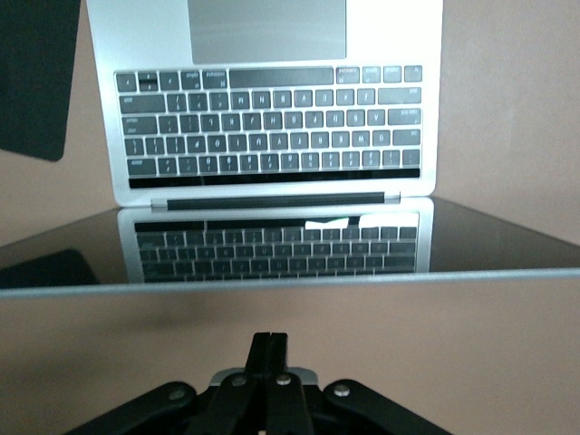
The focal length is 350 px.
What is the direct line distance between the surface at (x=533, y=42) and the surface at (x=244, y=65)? 25.9 cm
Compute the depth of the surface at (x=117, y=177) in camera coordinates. 32.3 cm
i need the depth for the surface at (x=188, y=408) 10.6 cm
